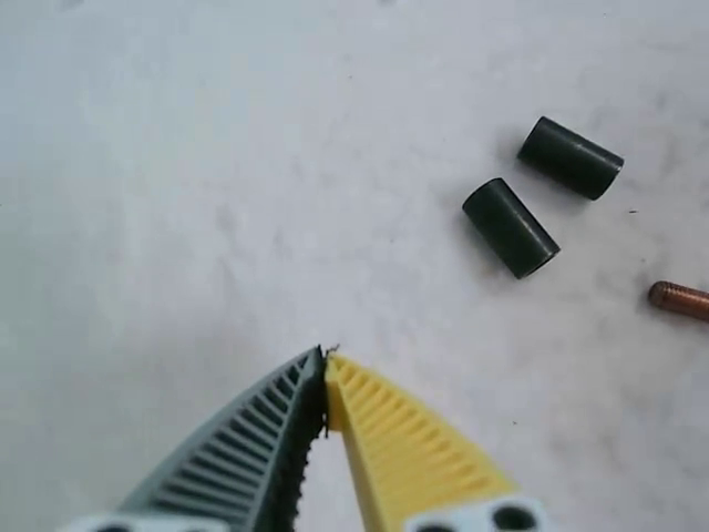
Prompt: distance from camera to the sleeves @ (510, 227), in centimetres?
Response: It's roughly 18.1 cm from the lens.

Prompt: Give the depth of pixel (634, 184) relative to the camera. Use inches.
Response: 7.5 in, roughly.

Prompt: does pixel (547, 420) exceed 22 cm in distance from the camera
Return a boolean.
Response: false

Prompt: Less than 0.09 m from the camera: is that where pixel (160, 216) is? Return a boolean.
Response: false

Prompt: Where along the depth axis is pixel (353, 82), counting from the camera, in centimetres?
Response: Somewhere near 20.9 cm.

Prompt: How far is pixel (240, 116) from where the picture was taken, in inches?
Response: 8.2 in from the camera.

